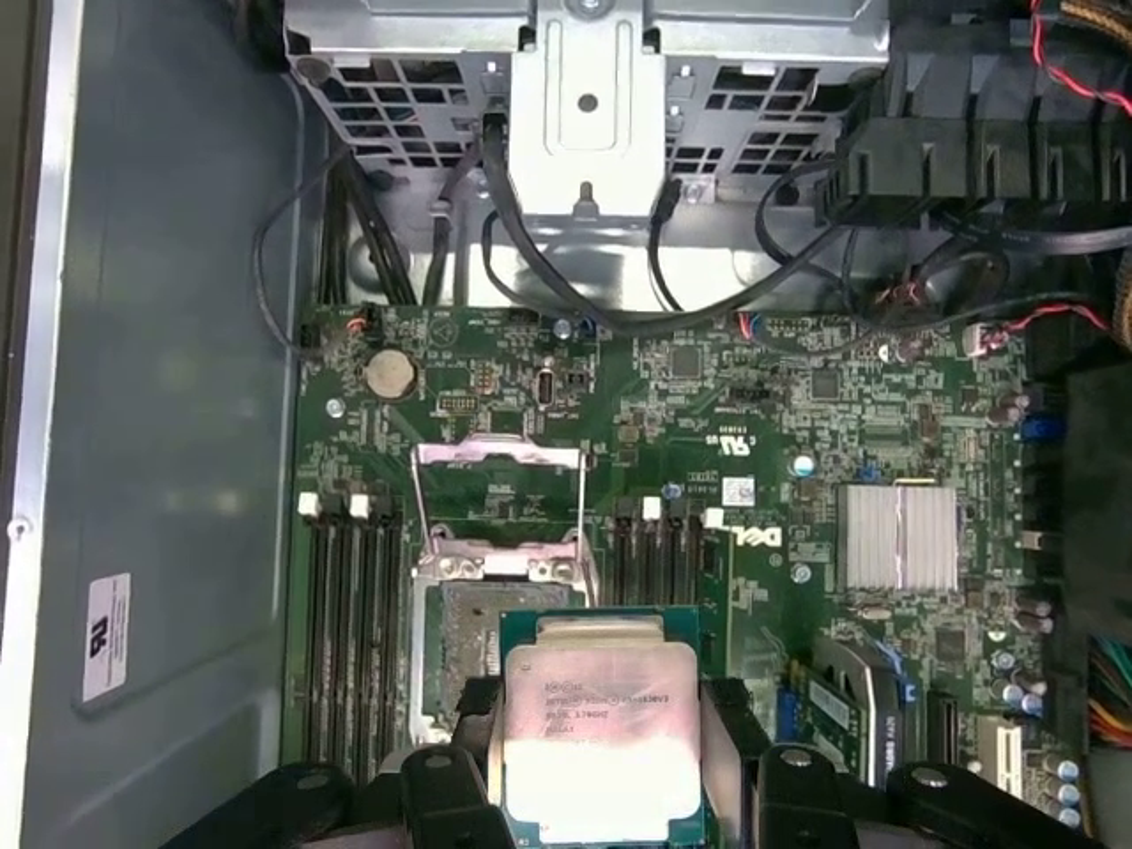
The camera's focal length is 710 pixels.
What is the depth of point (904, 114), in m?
0.223
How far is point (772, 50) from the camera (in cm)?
22.1
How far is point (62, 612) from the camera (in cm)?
16.2
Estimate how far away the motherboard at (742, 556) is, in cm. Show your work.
Physical size ≈ 30.1 cm
Edges: (292, 534), (1023, 570)
Apparent size = √((1023 - 292)² + (570 - 534)²) = 732 px
Depth = focal length × physical size / apparent size = 710 × 30.1 / 732 = 29.2 cm
